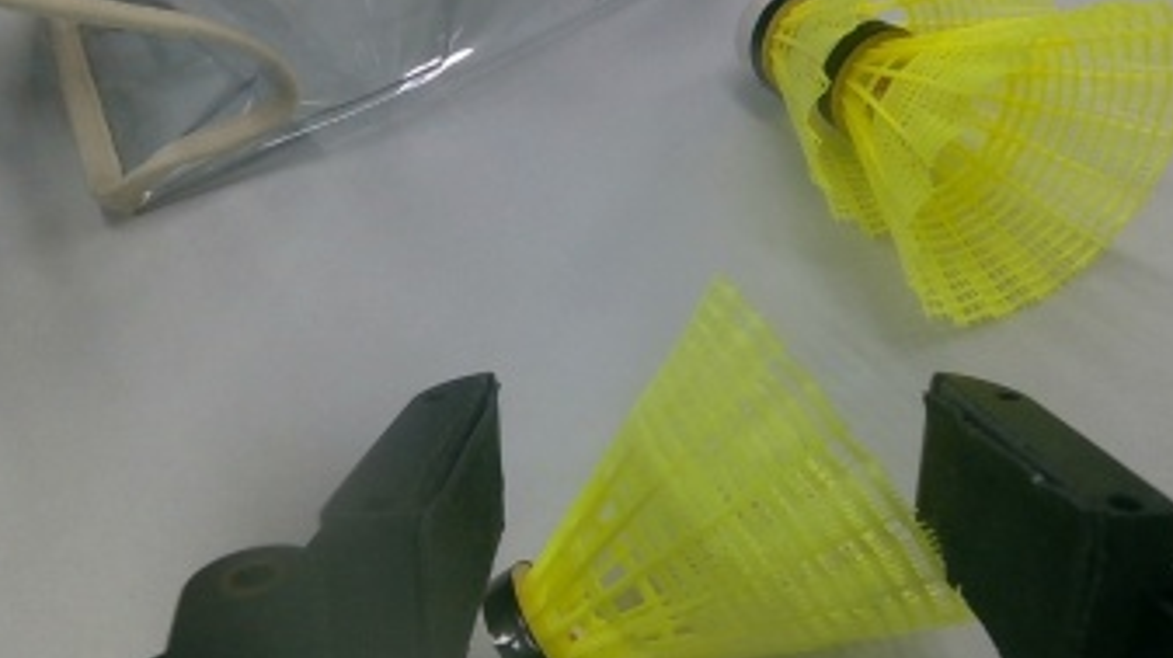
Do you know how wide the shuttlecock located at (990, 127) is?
roughly 3.0 in
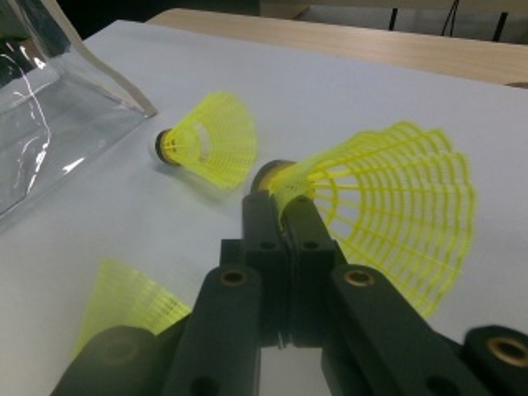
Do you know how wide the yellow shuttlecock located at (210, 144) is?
roughly 2.2 in
